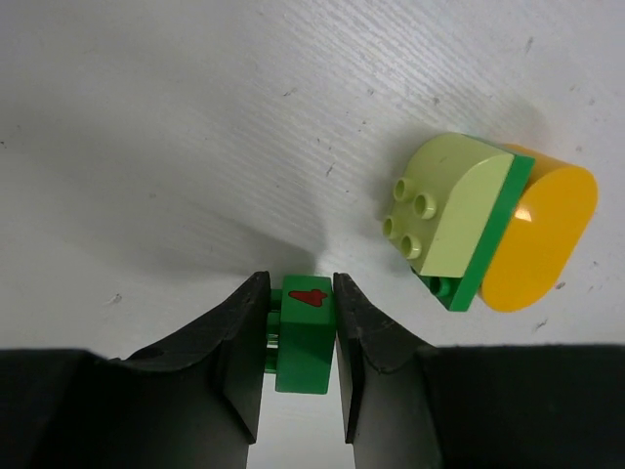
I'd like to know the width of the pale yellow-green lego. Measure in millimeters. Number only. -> 35
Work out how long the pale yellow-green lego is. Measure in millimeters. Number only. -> 51
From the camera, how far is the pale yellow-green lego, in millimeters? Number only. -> 125
